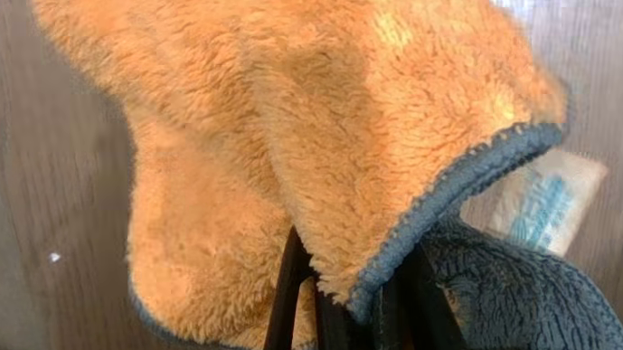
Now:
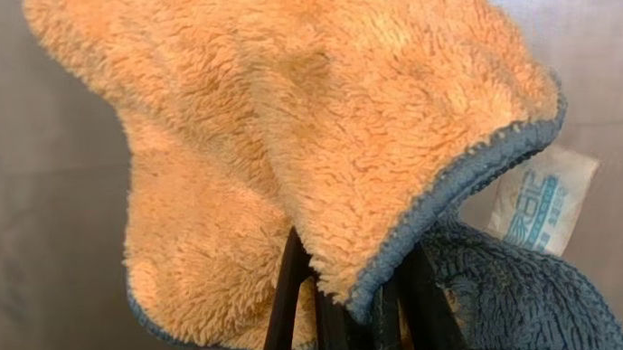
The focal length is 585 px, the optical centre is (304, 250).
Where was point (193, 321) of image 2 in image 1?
moved
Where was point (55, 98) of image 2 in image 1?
out of view
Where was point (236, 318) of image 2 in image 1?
moved
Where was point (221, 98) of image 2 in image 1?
moved
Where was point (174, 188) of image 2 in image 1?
moved
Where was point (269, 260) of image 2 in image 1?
moved
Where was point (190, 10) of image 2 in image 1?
moved
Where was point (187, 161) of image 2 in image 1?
moved
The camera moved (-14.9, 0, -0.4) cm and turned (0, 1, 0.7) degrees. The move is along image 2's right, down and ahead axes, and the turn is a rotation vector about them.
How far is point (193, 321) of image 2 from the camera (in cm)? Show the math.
Same point in image 1: it moved, so can't triangulate
Estimated depth ≈ 13.7 cm
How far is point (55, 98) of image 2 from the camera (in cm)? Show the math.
Same point in image 1: out of view, so can't triangulate
Estimated depth ≈ 43.5 cm
